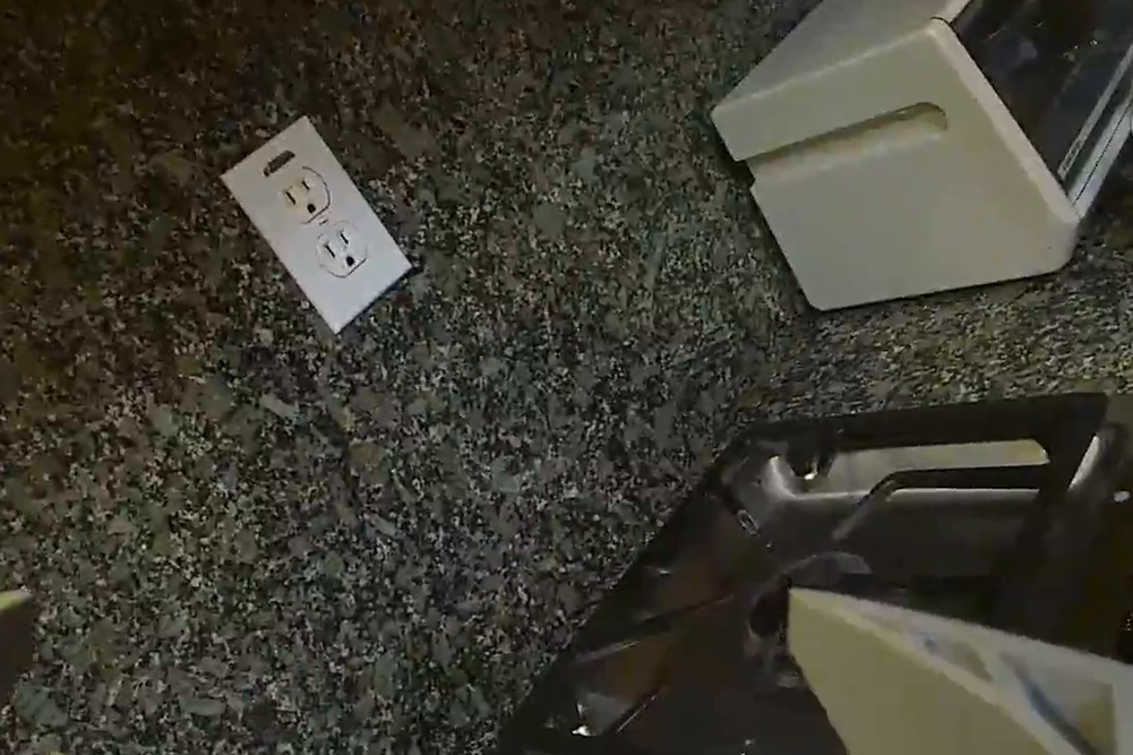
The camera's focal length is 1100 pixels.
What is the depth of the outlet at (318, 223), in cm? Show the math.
Actual size ≈ 11.1 cm
Edge pixels: (262, 146), (373, 299)
Size in pixels = √((373 - 262)² + (299 - 146)²) = 189 px
Depth = focal length · actual size / size in pixels = 1100 · 11.1 / 189 = 64.6 cm
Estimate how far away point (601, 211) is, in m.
0.761
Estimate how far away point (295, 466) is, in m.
0.621
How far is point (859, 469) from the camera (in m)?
0.628
